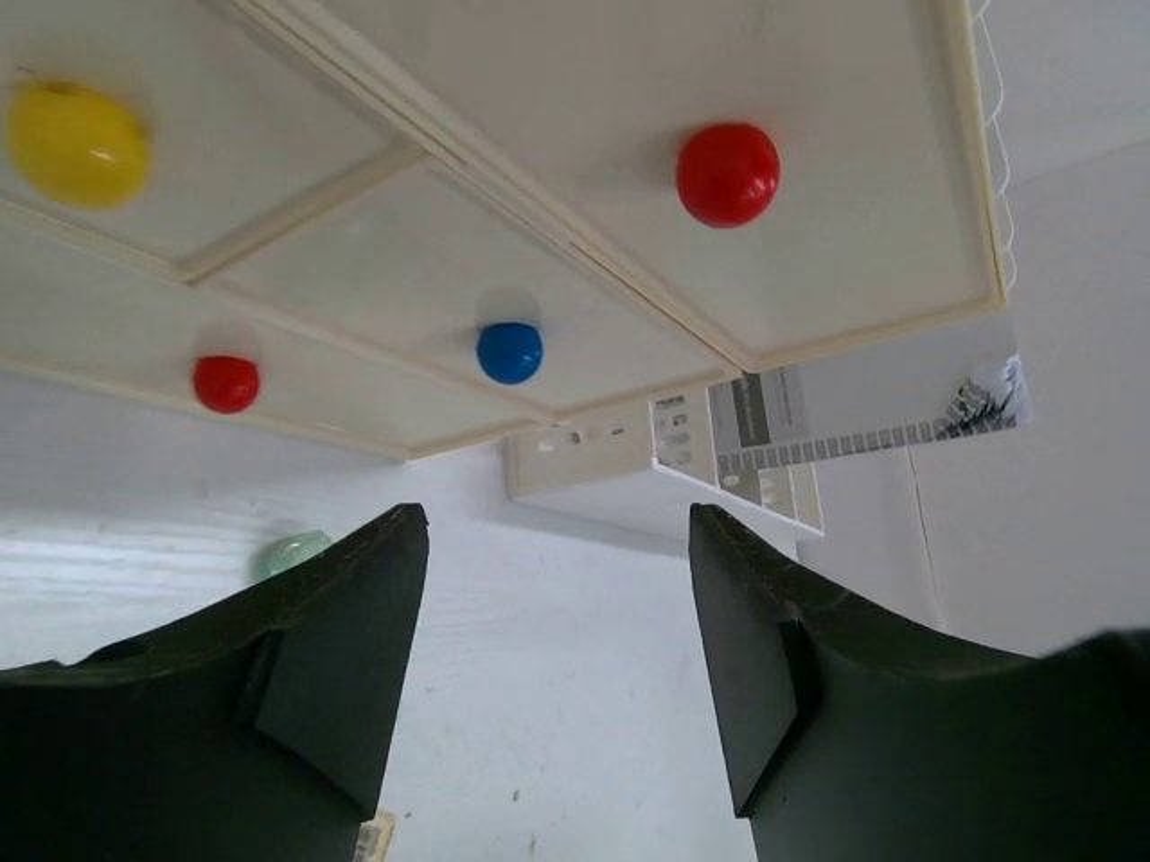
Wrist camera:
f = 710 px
Prompt: The blue knob located at (511, 352) doesn't move, so does the printed paper located at (791, 422) have to travel farther from the camera or closer to the camera to get to it?
Response: closer

Prompt: The printed paper located at (791, 422) stays put; to reach it, must the yellow knob located at (78, 144) move farther from the camera or closer to it?
Response: farther

Prompt: Should the yellow knob located at (78, 144) be slid right or left to be centred horizontally, assuming the camera doesn't move?
Response: right

Prompt: Given that the yellow knob located at (78, 144) won't move, must the blue knob located at (511, 352) go left or right to reach it?
Response: left

Prompt: Which side is the printed paper located at (791, 422) on compared to the yellow knob located at (78, 144) in the image, right or left?
Response: right

Prompt: Is the blue knob located at (511, 352) too wide to go between the gripper's fingers at their full opening of 2 inches?
Response: nope

Prompt: For the yellow knob located at (78, 144) to reach the blue knob located at (511, 352), which vertical direction in the image does it need to move?
Response: down

Prompt: Assuming the printed paper located at (791, 422) stays put, should the yellow knob located at (78, 144) be carried down or up in the picture to reach it?
Response: down

